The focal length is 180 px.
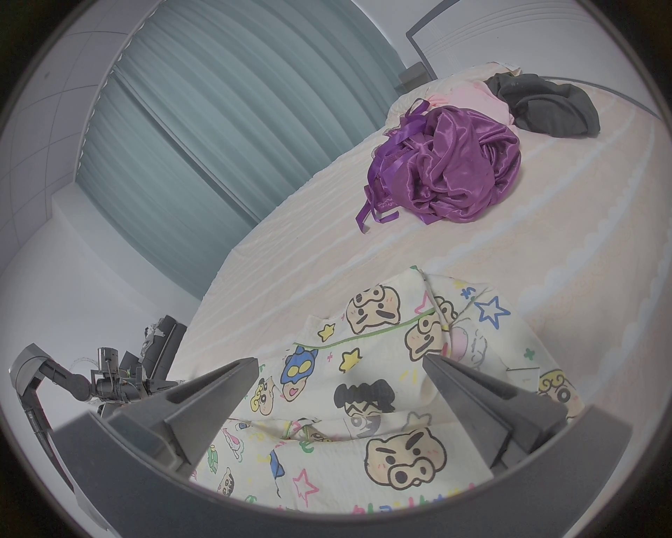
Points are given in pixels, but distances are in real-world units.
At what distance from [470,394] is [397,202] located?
0.234 m

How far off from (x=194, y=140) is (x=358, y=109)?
4.276 ft

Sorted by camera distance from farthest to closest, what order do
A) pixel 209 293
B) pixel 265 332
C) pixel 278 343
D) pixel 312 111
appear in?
pixel 312 111, pixel 209 293, pixel 265 332, pixel 278 343

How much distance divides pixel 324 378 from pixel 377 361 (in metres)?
0.051

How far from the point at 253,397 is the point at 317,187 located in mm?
766

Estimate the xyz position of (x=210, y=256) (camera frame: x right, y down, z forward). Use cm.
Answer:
(-133.1, -14.4, 169.9)

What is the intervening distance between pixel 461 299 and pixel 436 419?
92mm

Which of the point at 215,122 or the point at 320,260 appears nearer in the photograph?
the point at 320,260

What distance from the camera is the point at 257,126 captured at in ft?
3.452

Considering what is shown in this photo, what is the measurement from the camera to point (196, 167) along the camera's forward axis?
1.154 metres

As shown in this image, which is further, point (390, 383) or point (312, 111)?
point (312, 111)

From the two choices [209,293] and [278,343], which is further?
[209,293]

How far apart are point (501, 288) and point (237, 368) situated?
0.605 feet

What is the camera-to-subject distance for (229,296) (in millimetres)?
565

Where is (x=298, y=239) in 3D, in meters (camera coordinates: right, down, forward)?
(-0.096, -0.079, 0.462)

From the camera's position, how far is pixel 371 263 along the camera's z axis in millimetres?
229

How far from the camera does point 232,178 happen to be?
4.163ft

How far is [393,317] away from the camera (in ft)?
0.436

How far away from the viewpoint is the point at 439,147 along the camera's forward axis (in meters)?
0.174

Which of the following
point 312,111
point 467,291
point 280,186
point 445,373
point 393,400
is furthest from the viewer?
point 280,186

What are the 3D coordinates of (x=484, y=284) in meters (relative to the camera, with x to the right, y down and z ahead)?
(0.124, 0.013, 0.124)

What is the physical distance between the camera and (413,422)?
96 millimetres

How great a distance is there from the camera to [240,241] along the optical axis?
128.0 centimetres
